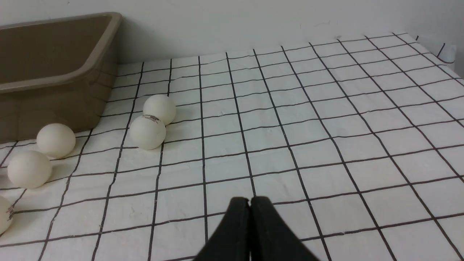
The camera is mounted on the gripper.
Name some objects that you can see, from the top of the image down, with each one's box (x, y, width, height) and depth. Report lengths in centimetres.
1. brown plastic bin: [0, 13, 122, 129], 55.0 cm
2. white ball: [143, 95, 33, 31], 39.9 cm
3. white ball: [128, 115, 38, 35], 36.4 cm
4. white ball: [37, 123, 39, 35], 37.1 cm
5. white ball: [7, 150, 45, 39], 33.3 cm
6. white ball: [0, 196, 13, 39], 30.8 cm

